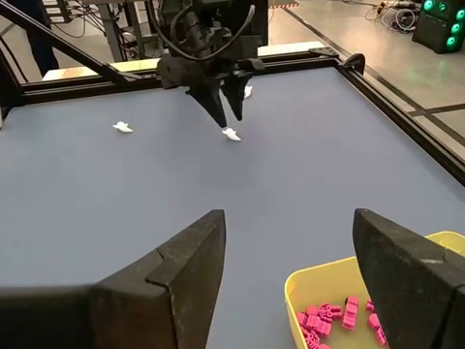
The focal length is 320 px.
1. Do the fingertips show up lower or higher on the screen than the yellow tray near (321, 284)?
higher
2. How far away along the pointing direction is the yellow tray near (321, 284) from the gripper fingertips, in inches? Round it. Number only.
6
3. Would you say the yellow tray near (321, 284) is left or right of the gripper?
right
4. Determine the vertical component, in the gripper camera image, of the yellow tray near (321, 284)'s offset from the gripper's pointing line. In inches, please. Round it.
down 6
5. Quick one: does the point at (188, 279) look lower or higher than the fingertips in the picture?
lower
